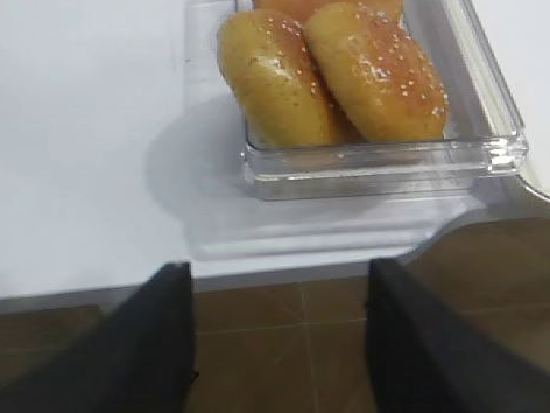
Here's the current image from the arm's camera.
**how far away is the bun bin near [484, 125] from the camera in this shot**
302 millimetres

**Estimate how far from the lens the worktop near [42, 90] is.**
349 millimetres

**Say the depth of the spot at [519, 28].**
382 millimetres

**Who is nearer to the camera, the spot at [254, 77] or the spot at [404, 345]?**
the spot at [404, 345]

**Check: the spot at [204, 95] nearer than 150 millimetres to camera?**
nope

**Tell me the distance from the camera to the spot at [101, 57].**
365 millimetres

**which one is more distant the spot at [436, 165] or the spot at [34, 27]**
the spot at [34, 27]

